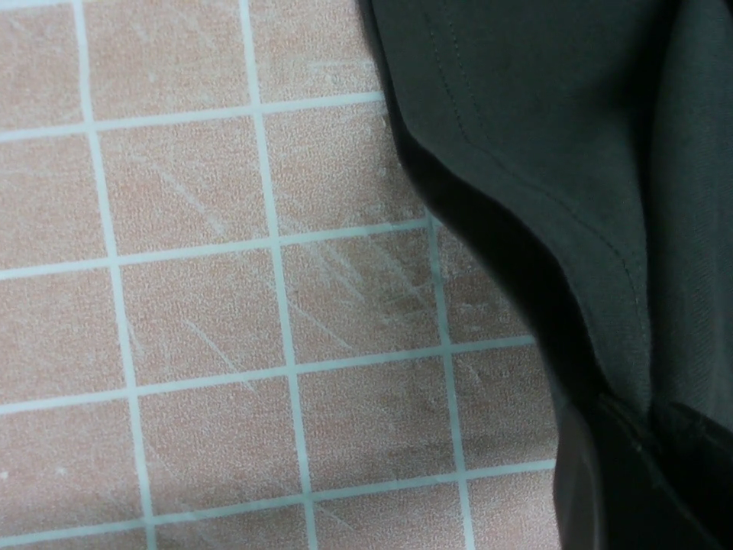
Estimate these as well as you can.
depth reading for the surface at (401, 82)	20.8 cm.
the surface at (247, 110) distance to camera	21.0 cm.
range to the surface at (379, 421)	21.5 cm.
range to the surface at (637, 41)	20.8 cm.
